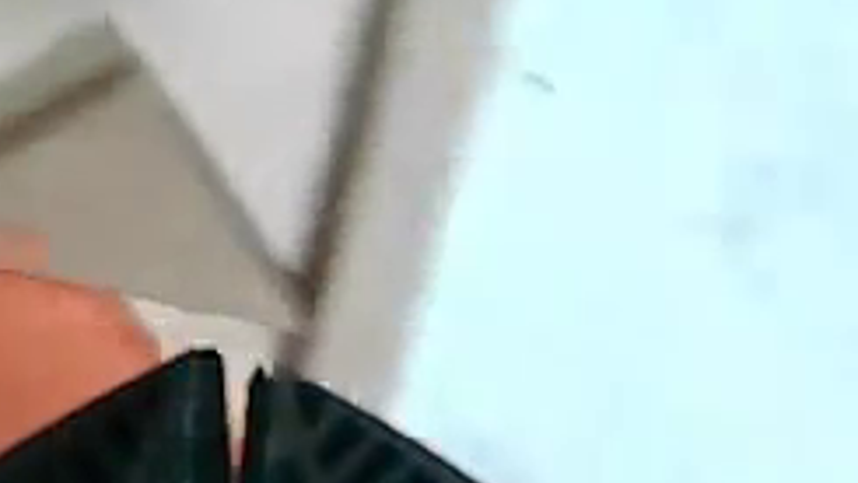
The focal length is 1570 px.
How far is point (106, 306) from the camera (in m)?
0.168
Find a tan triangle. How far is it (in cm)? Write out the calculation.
Location: (99, 190)
Edge pixels: (87, 280), (136, 62)
Apparent size = √((136 − 87)² + (280 − 62)²) = 223 px
Physical size ≈ 2.5 cm
Depth = focal length × physical size / apparent size = 1570 × 2.5 / 223 = 17.6 cm
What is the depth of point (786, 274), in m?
0.170
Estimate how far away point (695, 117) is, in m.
0.163
